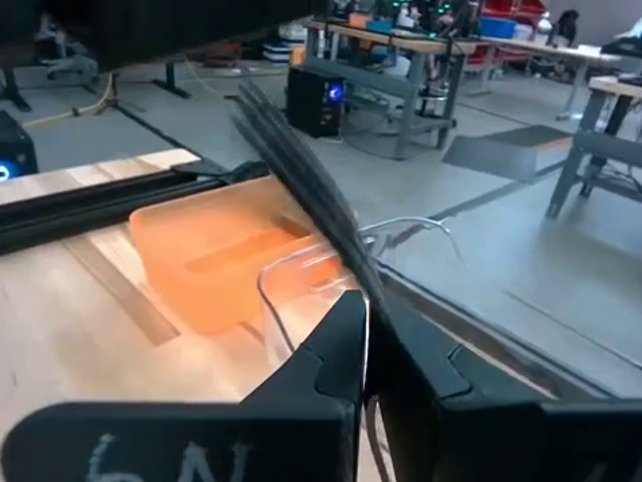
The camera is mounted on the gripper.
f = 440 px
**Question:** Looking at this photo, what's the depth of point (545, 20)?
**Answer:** 5.14 m

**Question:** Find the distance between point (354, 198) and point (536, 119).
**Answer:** 3.23 m

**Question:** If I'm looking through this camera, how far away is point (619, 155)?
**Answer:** 2.24 m

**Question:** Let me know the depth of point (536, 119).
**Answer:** 4.71 m

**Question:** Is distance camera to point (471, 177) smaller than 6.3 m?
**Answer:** yes

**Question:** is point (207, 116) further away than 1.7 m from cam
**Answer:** yes

